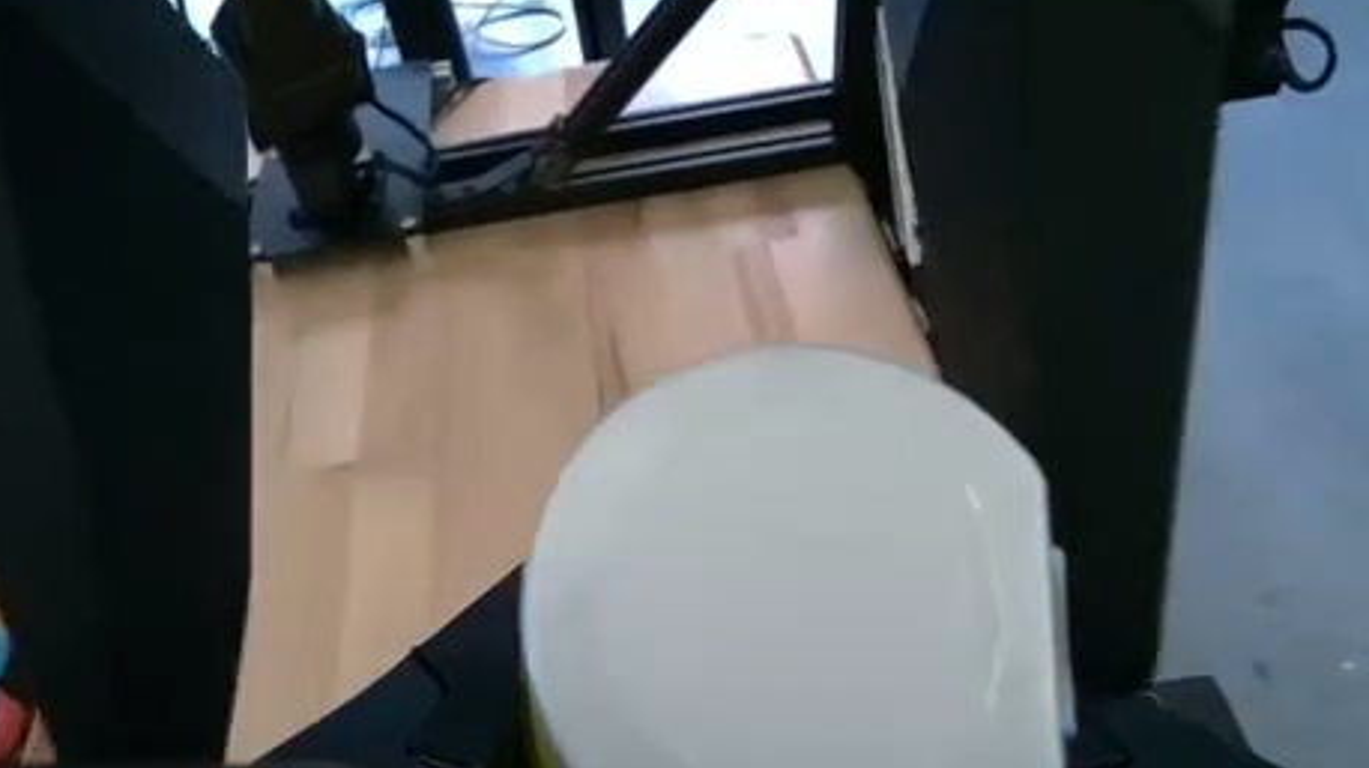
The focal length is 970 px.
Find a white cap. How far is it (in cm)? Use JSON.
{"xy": [787, 608], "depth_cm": 4.5}
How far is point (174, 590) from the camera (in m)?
0.07
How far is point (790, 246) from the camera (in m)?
0.62
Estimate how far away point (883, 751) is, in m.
0.04
